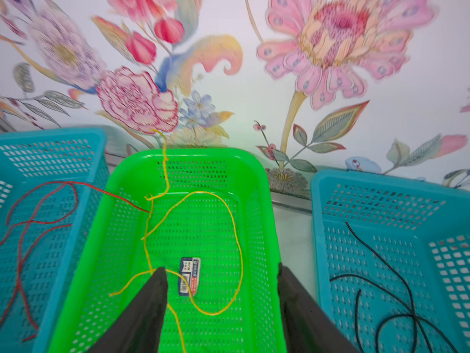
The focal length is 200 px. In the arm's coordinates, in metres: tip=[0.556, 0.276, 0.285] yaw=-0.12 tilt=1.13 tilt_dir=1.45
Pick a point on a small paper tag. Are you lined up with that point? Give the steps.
Small paper tag: pixel (190, 266)
Spot straight below the gripper: (223, 318)
Error right in the picture ≈ -0.057 m
Error up in the picture ≈ 0.067 m
Picture right, in the arm's axes = (cos(yaw), sin(yaw)) = (cos(-0.12), sin(-0.12)) = (0.993, -0.120)
Picture up, in the arm's axes = (-sin(yaw), cos(yaw)) = (0.120, 0.993)
Move = error right × picture right + error up × picture up = -0.057 × (0.993, -0.120) + 0.067 × (0.120, 0.993) = (-0.049, 0.073) m
Target = tip + move = (0.556, 0.276) + (-0.049, 0.073) = (0.507, 0.349) m
Length of the move = √((-0.049)² + 0.073²) = 0.088 m
Lined up (within 0.02 m)? 0.088 ≥ 0.02, so no
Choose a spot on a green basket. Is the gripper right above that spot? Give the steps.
Green basket: pixel (196, 233)
Spot straight below the gripper: (223, 318)
Error right in the picture ≈ -0.052 m
Error up in the picture ≈ 0.121 m
Picture right, in the arm's axes = (cos(yaw), sin(yaw)) = (cos(-0.12), sin(-0.12)) = (0.993, -0.120)
Picture up, in the arm's axes = (-sin(yaw), cos(yaw)) = (0.120, 0.993)
Move = error right × picture right + error up × picture up = -0.052 × (0.993, -0.120) + 0.121 × (0.120, 0.993) = (-0.037, 0.126) m
Target = tip + move = (0.556, 0.276) + (-0.037, 0.126) = (0.519, 0.402) m
Length of the move = √((-0.037)² + 0.126²) = 0.131 m
Lined up (within 0.02 m)? 0.131 ≥ 0.02, so no
